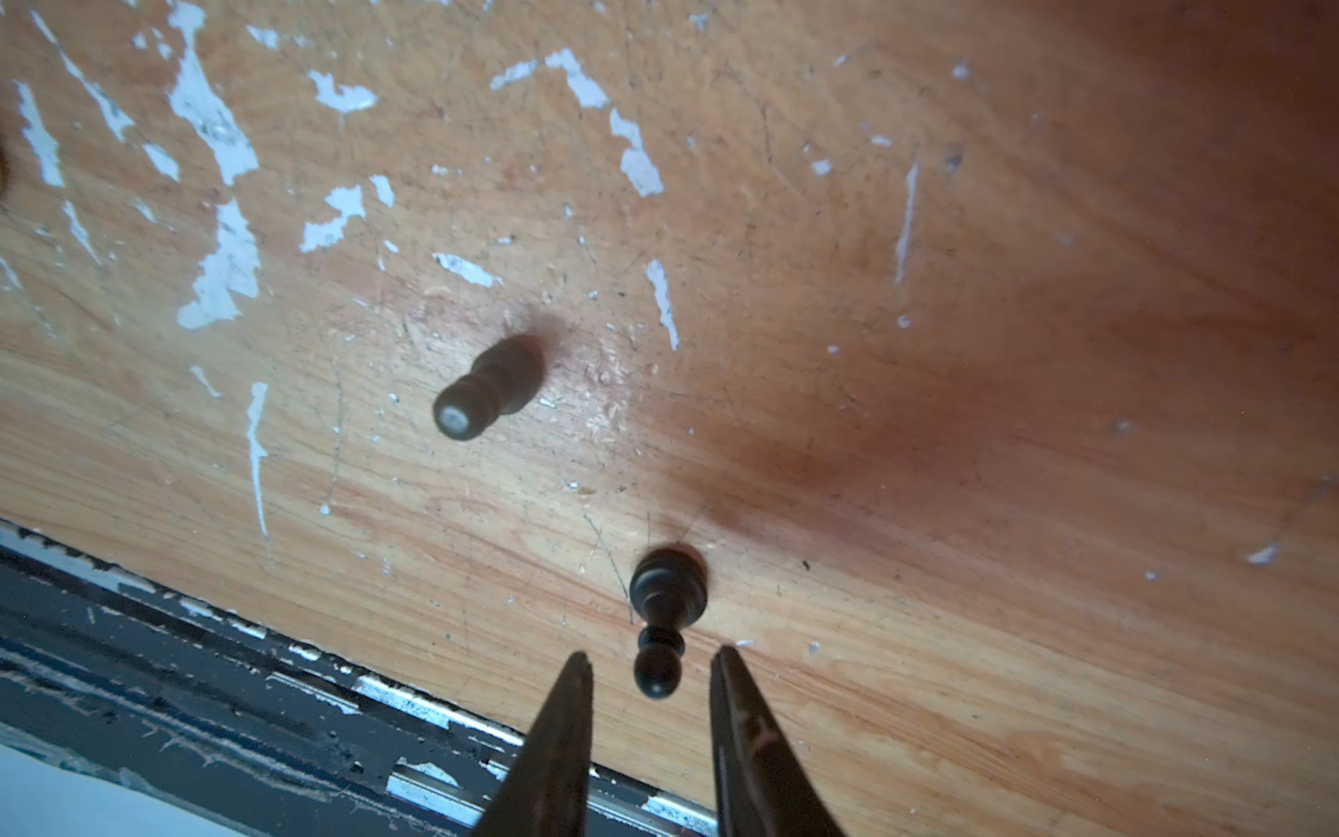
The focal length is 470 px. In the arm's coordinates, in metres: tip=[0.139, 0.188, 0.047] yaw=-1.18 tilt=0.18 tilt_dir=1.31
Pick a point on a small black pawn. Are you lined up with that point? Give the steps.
Small black pawn: at (667, 591)
Going straight down, the gripper lands at: (673, 576)
Offset right in the image ≈ -0.001 m
Offset up in the image ≈ -0.003 m
Image right, in the arm's axes = (cos(yaw), sin(yaw)) = (cos(-1.18), sin(-1.18)) = (0.381, -0.925)
Image up, in the arm's axes = (-sin(yaw), cos(yaw)) = (0.925, 0.381)
Move = offset right * image right + offset up * image up = -0.001 * (0.381, -0.925) + (-0.003) * (0.925, 0.381) = (-0.003, 0.000) m
Target = tip + move = (0.139, 0.188) + (-0.003, 0.000) = (0.136, 0.188) m
Distance to move = sqrt((-0.003)^2 + 0.000^2) = 0.003 m
Lined up (within 0.02 m)? 0.003 < 0.02, so yes
